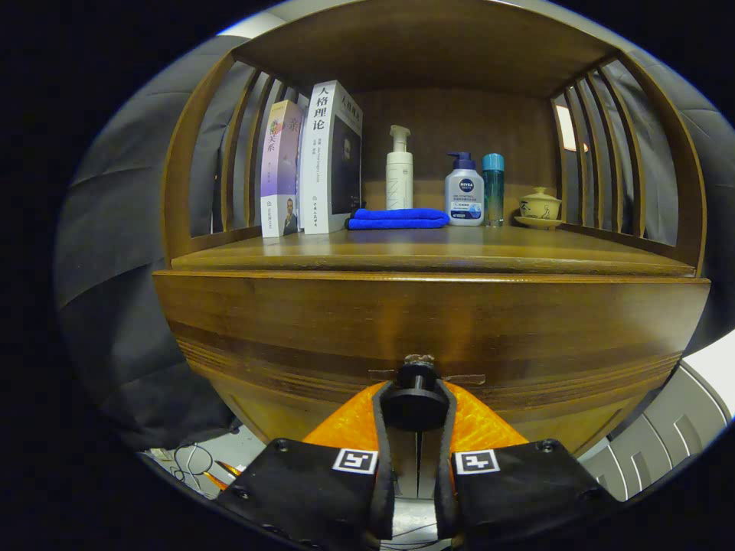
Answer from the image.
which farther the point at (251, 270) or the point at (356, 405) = the point at (251, 270)
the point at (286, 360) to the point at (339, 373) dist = 4.6 centimeters
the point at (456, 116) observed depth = 38.7 centimeters
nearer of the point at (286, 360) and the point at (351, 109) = the point at (286, 360)
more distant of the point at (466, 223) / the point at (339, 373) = the point at (466, 223)
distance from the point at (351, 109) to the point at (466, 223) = 29.3 centimeters
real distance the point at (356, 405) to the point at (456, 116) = 55.2 centimeters
